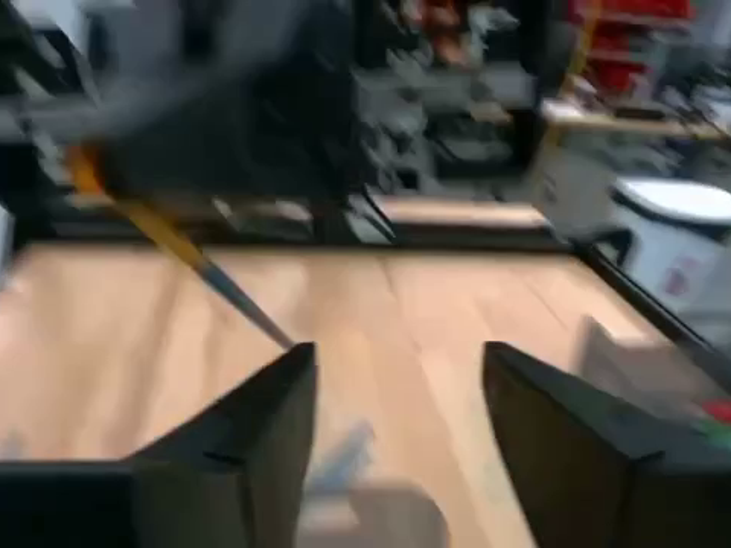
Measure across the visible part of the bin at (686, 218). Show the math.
Actual span ≈ 48.0 cm
Edges: (614, 187), (716, 262)
Apparent span = √((716 − 614)² + (262 − 187)²) = 127 px
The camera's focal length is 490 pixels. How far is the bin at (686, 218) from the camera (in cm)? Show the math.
Depth = focal length × actual span ÷ apparent span = 490 × 48.0 ÷ 127 = 185.2 cm
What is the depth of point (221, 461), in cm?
5.7
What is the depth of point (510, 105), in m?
0.143
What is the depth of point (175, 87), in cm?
9.0
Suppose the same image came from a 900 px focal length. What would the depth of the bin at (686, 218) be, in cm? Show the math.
Depth = focal length × actual span ÷ apparent span = 900 × 48.0 ÷ 127 = 340.2 cm
